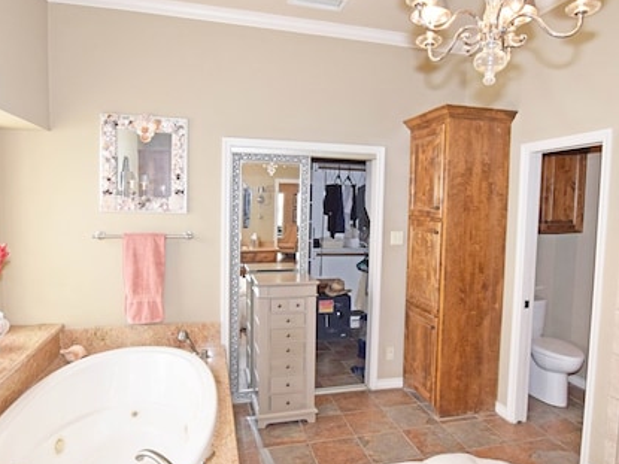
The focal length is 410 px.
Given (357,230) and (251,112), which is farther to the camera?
(357,230)

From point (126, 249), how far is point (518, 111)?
2958mm

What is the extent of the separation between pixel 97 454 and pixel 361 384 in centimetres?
202

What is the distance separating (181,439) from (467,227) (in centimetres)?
232

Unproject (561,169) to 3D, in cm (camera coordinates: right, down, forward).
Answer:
(220, -55, 353)

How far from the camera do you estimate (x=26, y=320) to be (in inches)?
114

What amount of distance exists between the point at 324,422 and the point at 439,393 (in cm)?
88

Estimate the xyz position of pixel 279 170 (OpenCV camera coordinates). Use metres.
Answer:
(-0.23, -0.49, 3.28)

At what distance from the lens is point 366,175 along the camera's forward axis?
150 inches

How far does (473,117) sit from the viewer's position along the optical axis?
9.58 ft

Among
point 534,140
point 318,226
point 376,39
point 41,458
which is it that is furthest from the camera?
point 318,226

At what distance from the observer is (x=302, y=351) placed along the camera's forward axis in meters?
3.04

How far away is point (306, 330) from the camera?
3036 mm

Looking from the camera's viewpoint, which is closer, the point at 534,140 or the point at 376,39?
the point at 534,140

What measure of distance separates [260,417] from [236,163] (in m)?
1.86

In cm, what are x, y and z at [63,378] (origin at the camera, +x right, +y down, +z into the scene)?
(-143, 85, 246)

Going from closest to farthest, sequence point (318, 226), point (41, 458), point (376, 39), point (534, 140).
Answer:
point (41, 458) < point (534, 140) < point (376, 39) < point (318, 226)

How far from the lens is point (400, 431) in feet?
9.55

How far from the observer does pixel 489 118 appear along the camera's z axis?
2946mm

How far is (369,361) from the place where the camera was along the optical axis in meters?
3.52

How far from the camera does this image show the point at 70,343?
115 inches

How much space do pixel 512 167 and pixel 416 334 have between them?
1.49m

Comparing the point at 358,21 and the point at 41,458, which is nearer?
the point at 41,458
